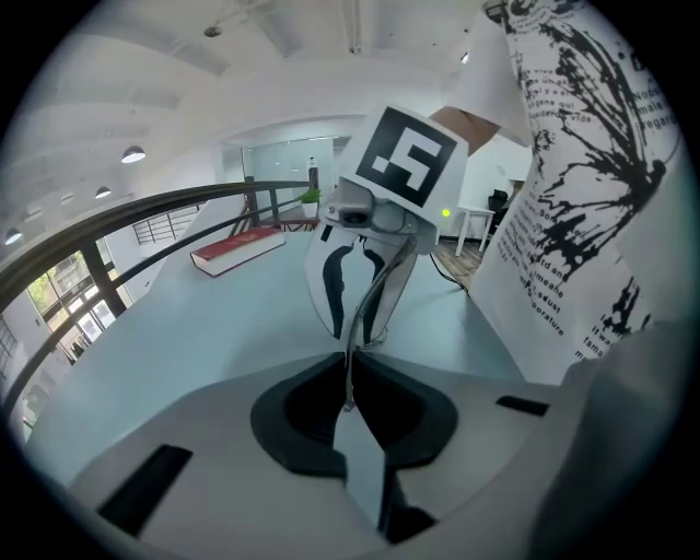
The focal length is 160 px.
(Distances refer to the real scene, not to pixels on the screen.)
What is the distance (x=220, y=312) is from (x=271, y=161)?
524.2 centimetres

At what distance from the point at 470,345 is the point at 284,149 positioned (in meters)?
5.341

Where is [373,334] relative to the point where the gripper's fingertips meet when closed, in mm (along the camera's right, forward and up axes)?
(18, 58, -11)

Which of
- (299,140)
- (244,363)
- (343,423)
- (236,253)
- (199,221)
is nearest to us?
(343,423)

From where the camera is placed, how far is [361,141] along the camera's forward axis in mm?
98

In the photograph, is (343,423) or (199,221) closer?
(343,423)

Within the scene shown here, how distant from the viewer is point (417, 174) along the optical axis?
0.098 meters

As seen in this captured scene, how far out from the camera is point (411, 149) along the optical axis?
9.3cm

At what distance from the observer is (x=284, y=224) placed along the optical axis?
1071 mm

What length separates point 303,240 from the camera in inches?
23.34

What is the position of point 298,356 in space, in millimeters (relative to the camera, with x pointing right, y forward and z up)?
(-66, 197, -107)

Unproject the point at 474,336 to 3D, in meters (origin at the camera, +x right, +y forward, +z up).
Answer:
(0.192, 0.209, -0.097)

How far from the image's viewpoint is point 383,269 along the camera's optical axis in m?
0.159

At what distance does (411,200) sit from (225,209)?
3.641 metres

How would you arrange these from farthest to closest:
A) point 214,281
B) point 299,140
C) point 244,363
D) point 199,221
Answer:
point 299,140 → point 199,221 → point 214,281 → point 244,363

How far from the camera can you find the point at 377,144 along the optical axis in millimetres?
97

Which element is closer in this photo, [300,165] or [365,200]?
[365,200]

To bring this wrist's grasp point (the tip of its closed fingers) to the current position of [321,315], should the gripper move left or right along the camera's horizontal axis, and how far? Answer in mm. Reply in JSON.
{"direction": "left", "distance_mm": 38}

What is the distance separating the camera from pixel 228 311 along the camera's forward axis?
26.5cm

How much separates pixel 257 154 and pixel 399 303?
223.14 inches

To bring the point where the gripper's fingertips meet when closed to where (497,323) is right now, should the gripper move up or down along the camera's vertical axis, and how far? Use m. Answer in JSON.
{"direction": "down", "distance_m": 0.027}

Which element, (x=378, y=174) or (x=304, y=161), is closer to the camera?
(x=378, y=174)

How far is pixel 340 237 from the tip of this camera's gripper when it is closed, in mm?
99

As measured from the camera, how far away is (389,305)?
0.533 feet

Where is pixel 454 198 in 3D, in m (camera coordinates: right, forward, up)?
(0.073, 0.098, 0.052)

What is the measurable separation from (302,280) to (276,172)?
199.91 inches

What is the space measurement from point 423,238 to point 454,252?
2.951 meters
